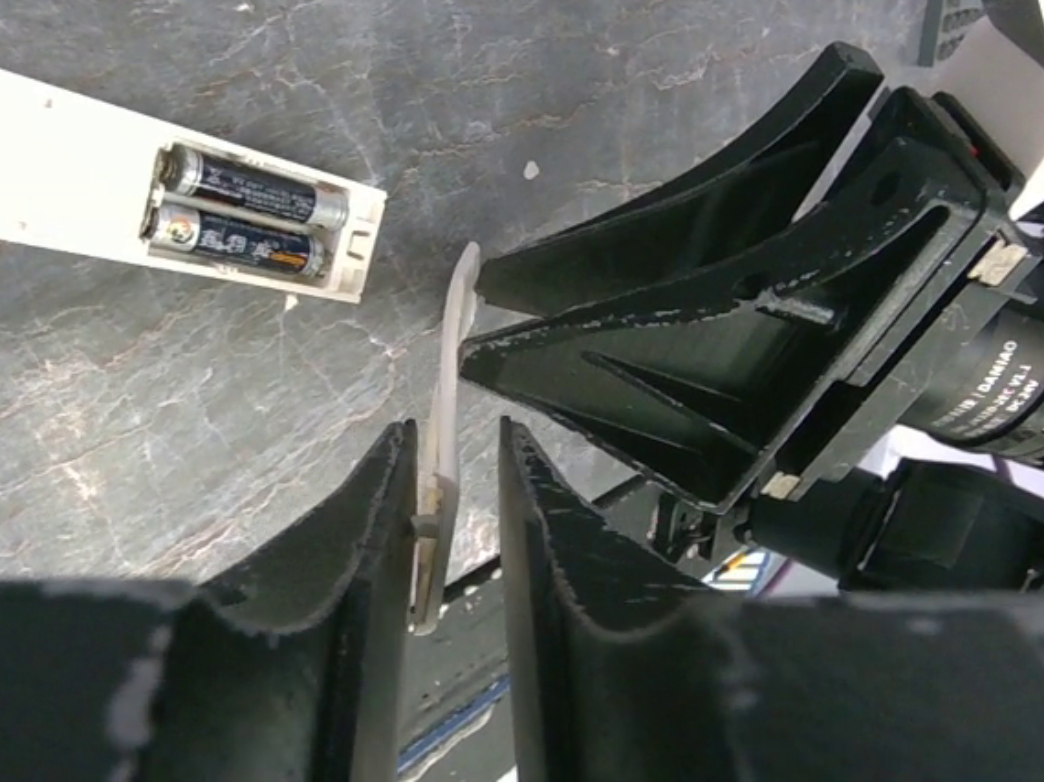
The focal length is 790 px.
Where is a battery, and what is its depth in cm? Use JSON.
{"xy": [206, 176], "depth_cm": 16.3}
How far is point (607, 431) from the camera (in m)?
0.214
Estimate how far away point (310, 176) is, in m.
0.182
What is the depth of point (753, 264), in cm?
17.7
